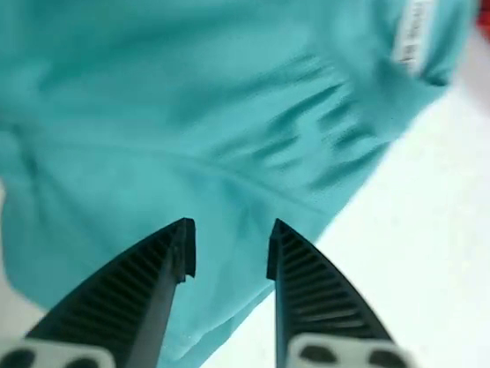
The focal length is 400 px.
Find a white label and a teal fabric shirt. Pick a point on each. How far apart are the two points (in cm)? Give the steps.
White label: at (412, 36), depth ≈ 17.4 cm
Teal fabric shirt: at (134, 98), depth ≈ 17.5 cm
Offset across the image ≈ 12.5 cm
Depth offset = 17.5 - 17.4 = 0.1 cm
Straight-line distance = √(offset across the image² + depth offset²) = √(12.5² + 0.1²) = 12.5 cm
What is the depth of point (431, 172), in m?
0.19
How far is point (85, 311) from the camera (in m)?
0.09
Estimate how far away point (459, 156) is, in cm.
18.6
